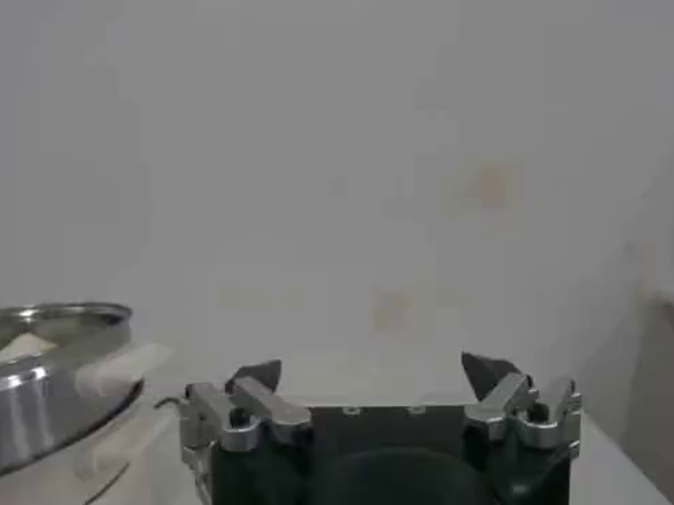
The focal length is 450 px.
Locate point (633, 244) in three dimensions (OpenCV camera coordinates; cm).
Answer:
(45.6, -1.2, 66.9)

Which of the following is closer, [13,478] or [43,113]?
[13,478]

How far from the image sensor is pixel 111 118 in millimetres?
733

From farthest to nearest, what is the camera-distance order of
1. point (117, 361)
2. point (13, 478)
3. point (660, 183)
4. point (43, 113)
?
point (43, 113) > point (660, 183) > point (117, 361) > point (13, 478)

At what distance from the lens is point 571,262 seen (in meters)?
0.680

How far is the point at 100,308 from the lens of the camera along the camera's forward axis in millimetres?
509

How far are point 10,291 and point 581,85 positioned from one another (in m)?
0.993

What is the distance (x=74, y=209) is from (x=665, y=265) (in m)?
0.950

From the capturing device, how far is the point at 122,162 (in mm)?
738

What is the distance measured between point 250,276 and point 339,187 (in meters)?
0.204

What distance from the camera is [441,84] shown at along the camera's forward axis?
679 millimetres

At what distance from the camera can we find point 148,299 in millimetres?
756

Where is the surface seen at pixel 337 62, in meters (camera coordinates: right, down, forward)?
(0.000, -0.292, 0.691)

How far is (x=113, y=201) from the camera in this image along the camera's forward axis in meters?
0.746

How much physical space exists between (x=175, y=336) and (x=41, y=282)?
9.88 inches

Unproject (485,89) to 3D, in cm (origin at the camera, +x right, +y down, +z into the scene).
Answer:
(22.5, -24.7, 67.4)

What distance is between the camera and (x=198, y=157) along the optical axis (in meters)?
0.724

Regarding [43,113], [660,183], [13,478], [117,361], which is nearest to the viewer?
[13,478]

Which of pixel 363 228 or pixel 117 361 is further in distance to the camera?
pixel 363 228

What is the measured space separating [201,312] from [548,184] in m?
0.590

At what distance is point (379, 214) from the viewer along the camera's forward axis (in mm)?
702

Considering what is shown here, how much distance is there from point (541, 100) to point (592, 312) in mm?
335
